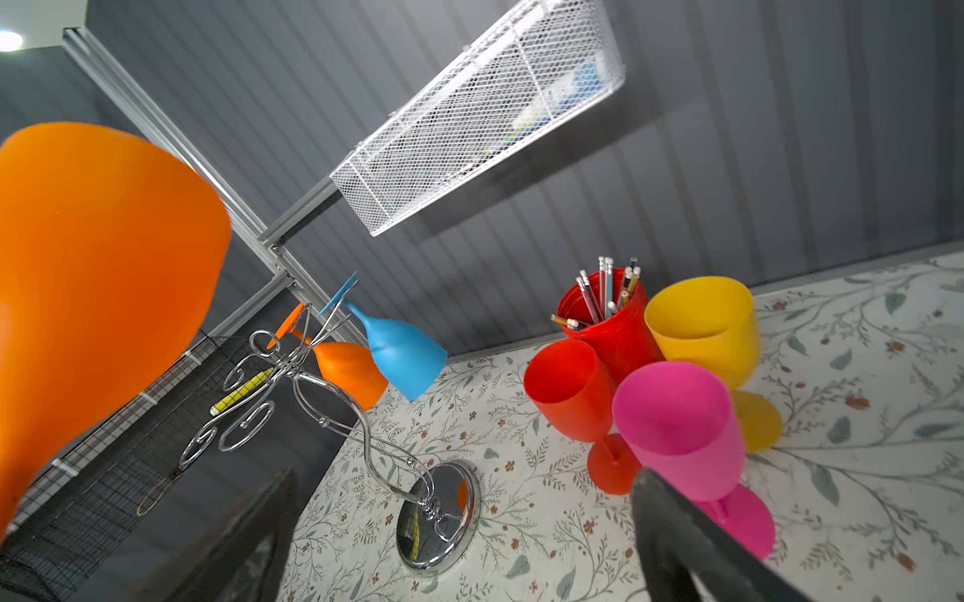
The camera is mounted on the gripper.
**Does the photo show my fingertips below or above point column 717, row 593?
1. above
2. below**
1.

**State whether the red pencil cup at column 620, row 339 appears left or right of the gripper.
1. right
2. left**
1.

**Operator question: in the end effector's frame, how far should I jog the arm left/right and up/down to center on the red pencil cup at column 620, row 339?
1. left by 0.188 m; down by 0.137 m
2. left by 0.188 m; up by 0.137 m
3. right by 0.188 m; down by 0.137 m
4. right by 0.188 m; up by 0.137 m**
3.

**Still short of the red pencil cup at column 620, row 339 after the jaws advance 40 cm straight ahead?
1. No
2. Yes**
1.

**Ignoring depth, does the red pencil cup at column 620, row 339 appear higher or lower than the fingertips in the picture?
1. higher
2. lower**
1.

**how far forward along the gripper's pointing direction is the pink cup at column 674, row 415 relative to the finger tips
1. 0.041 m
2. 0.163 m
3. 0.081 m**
2.

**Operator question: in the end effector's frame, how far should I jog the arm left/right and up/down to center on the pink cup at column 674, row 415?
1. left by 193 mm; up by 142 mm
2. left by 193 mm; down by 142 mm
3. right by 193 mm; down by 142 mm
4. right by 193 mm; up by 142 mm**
3.

